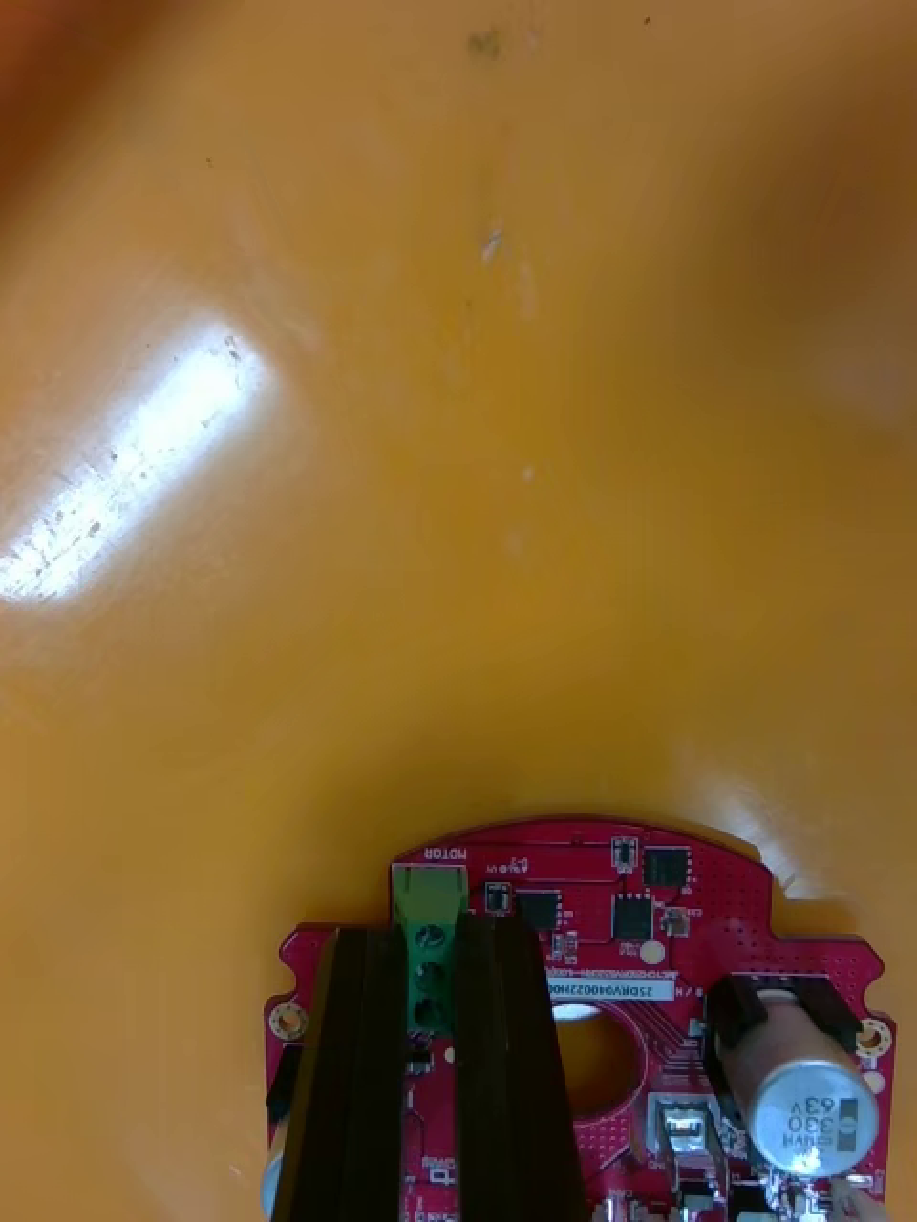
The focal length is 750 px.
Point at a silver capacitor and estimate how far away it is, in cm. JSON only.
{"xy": [793, 1093], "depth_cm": 9.1}
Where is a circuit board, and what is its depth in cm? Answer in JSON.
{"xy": [648, 930], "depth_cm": 10.4}
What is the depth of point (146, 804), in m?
0.107
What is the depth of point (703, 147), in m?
0.082
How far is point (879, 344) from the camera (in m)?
0.087
